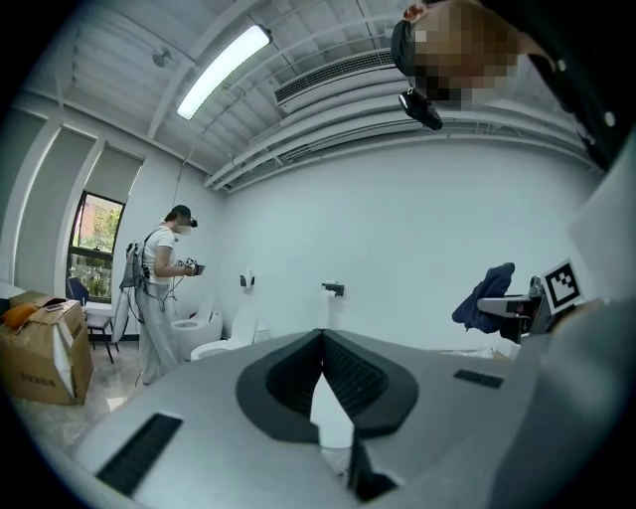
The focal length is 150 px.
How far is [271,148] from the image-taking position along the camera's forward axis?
149.2 cm

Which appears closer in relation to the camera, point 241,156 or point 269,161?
point 241,156

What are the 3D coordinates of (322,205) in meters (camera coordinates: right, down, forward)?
(0.041, -0.498, 1.451)

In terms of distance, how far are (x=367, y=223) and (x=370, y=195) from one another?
26.7 centimetres

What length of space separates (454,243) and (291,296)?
4.847 ft

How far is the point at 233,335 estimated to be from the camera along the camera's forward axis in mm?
1274

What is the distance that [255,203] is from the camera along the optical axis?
1.946 metres

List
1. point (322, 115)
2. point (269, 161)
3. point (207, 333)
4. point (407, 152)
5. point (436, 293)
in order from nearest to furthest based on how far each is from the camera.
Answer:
point (436, 293)
point (322, 115)
point (407, 152)
point (207, 333)
point (269, 161)

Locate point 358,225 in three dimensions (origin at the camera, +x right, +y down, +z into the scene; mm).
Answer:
(344, -260, 1257)

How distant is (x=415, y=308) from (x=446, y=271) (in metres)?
0.353

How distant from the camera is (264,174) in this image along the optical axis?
1.879 meters

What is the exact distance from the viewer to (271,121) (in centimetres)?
136.7

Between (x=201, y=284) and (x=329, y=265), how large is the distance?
210.0cm

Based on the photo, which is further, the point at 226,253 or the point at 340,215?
the point at 226,253

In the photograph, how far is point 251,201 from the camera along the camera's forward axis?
78.58 inches

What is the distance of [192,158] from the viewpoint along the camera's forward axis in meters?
1.619

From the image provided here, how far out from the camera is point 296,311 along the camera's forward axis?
1388mm

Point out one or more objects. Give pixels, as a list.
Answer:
- ribbed ceiling (119, 61)
- long vent (333, 75)
- tall window (95, 248)
